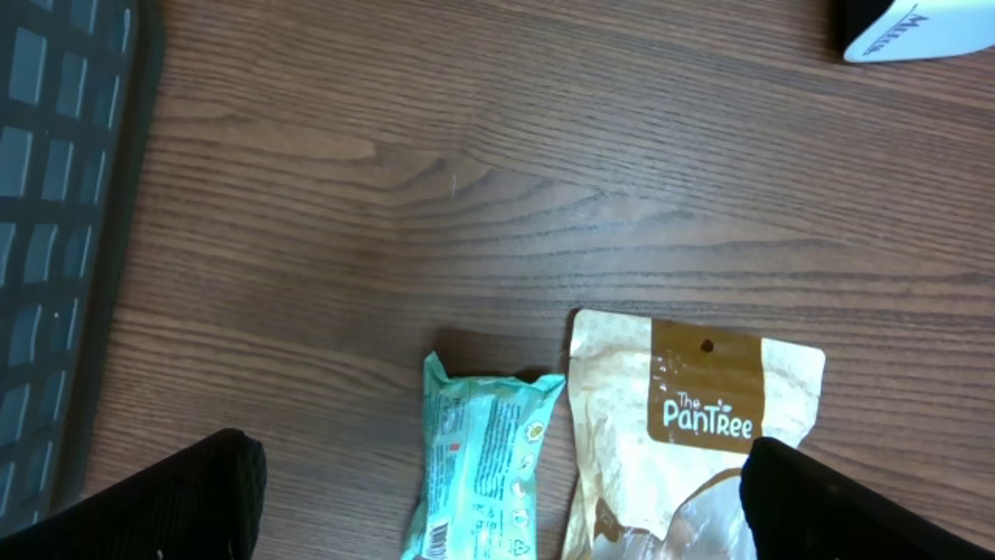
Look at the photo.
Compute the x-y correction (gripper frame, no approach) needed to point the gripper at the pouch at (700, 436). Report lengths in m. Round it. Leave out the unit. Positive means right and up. +0.11, -0.12
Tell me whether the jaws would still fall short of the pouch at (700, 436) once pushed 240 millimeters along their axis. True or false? false
